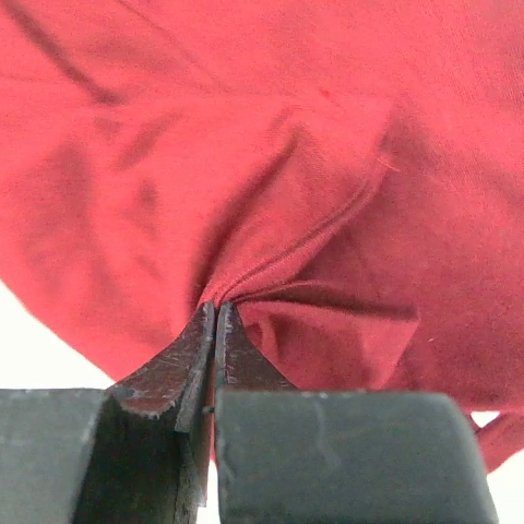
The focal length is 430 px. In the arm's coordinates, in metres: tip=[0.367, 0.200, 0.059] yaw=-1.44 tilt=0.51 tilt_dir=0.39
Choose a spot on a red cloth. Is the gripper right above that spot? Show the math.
Red cloth: pixel (349, 169)
Spot straight below the gripper: (227, 288)
Offset right in the picture: about 0.043 m
Offset up in the picture: about 0.045 m
Picture right, in the arm's axes = (cos(yaw), sin(yaw)) = (cos(-1.44), sin(-1.44)) = (0.130, -0.991)
Picture up, in the arm's axes = (-sin(yaw), cos(yaw)) = (0.991, 0.130)
Move = offset right * picture right + offset up * picture up = 0.043 * (0.130, -0.991) + 0.045 * (0.991, 0.130) = (0.050, -0.037) m
Target = tip + move = (0.367, 0.200) + (0.050, -0.037) = (0.417, 0.163) m
Length of the move = sqrt(0.050^2 + (-0.037)^2) = 0.062 m
Lined up (within 0.02 m)? 0.062 >= 0.02, so no
